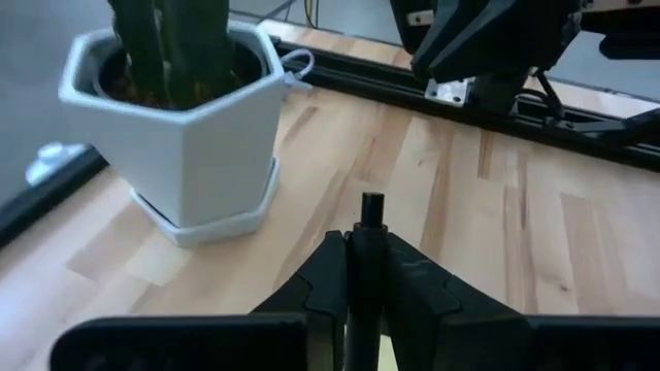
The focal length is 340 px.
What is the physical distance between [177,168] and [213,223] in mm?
75

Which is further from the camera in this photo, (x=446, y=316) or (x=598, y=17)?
(x=598, y=17)

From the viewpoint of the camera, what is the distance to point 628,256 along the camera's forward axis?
0.979 feet

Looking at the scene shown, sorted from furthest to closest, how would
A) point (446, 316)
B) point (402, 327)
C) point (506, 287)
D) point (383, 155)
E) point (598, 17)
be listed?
1. point (383, 155)
2. point (506, 287)
3. point (598, 17)
4. point (402, 327)
5. point (446, 316)

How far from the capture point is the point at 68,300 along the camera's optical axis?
0.241m

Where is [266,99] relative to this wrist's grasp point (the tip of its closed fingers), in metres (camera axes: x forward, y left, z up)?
(0.103, 0.052, 0.076)

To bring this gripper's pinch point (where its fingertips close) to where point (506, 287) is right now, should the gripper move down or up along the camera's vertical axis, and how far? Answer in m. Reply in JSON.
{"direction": "down", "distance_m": 0.062}

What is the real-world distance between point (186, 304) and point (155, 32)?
0.183m

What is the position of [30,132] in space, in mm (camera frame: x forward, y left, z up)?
(1643, 1505, 278)

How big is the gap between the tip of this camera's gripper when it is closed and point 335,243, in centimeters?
1.8

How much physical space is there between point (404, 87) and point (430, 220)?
211mm

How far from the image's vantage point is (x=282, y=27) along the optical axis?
58.4 centimetres

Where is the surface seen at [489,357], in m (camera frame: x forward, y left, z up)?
(0.045, -0.021, -0.023)

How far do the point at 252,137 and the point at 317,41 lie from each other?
1.263 feet

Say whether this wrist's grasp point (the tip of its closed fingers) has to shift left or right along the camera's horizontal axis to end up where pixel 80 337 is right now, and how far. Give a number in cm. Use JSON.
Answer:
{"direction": "left", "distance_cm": 3.6}

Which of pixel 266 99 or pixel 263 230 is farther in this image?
pixel 263 230

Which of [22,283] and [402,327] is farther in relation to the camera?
[22,283]

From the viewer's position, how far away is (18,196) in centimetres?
28.5

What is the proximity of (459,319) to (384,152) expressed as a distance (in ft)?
1.087

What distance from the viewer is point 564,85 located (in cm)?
50.5

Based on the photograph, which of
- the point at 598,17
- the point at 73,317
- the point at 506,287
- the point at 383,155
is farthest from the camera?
the point at 383,155

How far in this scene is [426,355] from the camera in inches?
2.59

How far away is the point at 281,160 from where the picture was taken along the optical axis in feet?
1.178

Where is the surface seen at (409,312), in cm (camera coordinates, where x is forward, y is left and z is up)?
(7.4, -1.7, -2.8)

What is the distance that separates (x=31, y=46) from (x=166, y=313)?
292.6cm

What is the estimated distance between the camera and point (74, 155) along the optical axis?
1.062ft

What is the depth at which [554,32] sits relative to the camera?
0.187m
